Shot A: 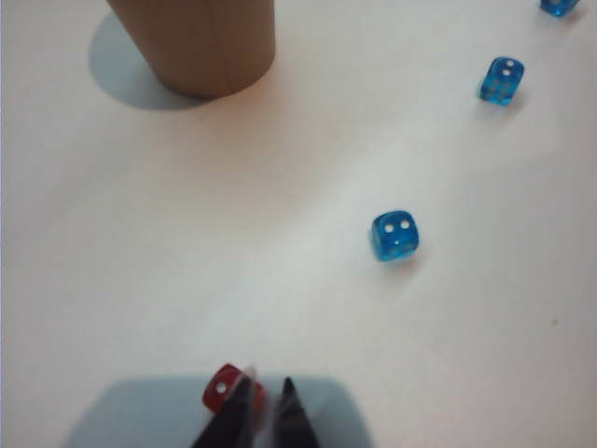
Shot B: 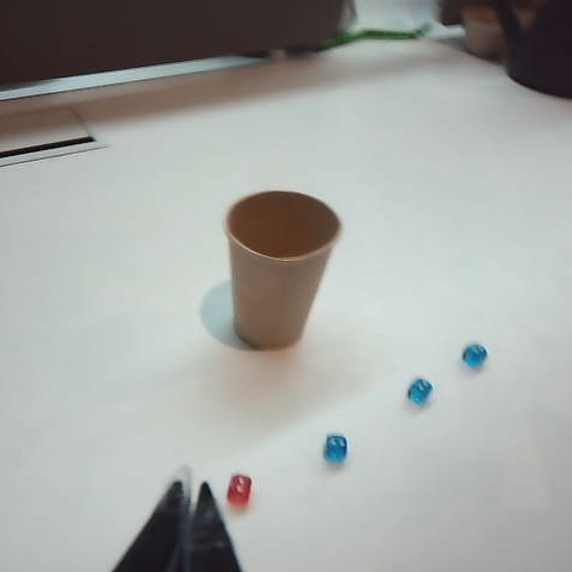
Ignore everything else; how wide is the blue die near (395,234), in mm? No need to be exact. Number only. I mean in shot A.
14
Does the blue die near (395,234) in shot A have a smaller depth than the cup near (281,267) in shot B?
Yes
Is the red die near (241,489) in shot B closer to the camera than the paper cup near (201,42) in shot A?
No
